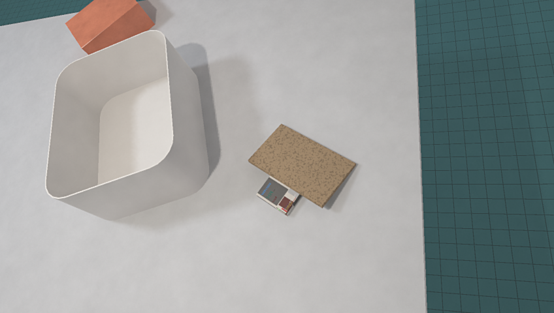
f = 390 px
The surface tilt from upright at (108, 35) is 0 degrees.
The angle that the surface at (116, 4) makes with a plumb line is 90 degrees.
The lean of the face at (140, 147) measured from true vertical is 90 degrees.
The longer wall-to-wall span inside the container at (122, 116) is 31.2 cm.
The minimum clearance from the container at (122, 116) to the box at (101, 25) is 11.6 cm.
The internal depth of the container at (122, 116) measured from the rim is 13.0 cm.
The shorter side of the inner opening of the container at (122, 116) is 25.0 cm.
